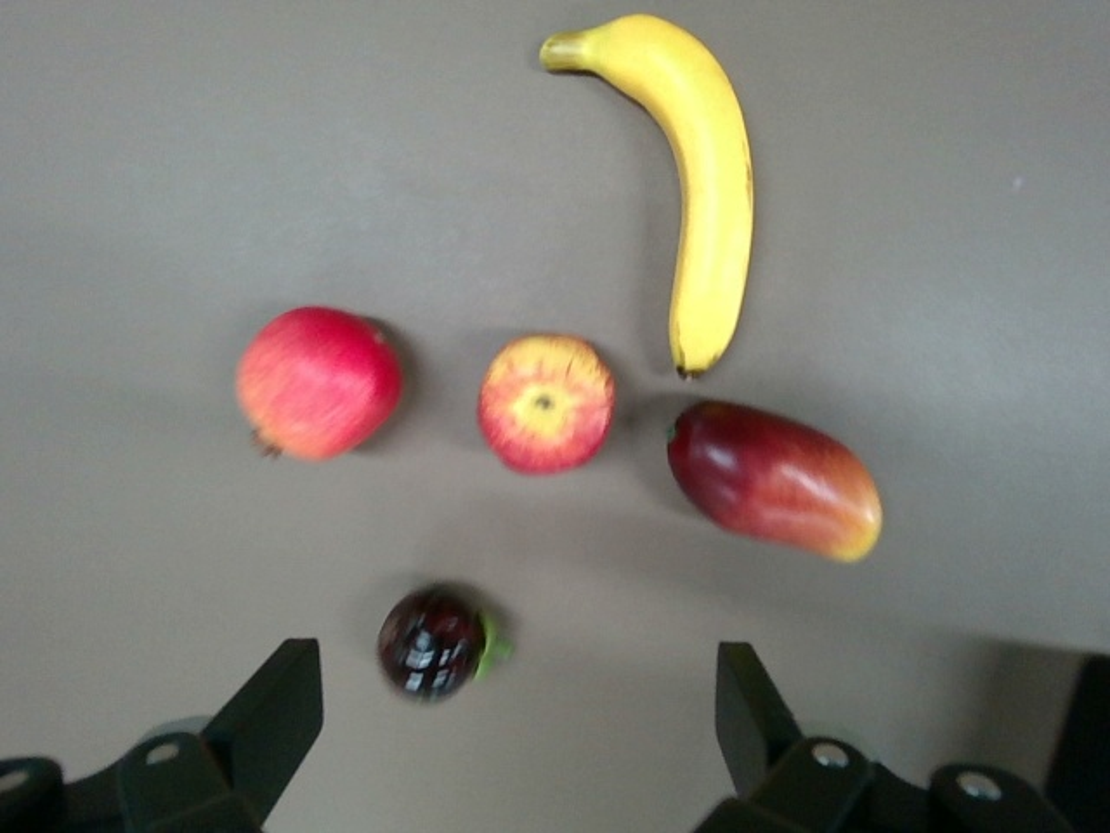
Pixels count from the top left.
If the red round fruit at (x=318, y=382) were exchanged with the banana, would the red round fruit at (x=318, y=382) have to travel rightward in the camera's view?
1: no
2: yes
2
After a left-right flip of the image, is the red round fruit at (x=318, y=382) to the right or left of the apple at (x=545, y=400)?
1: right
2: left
1
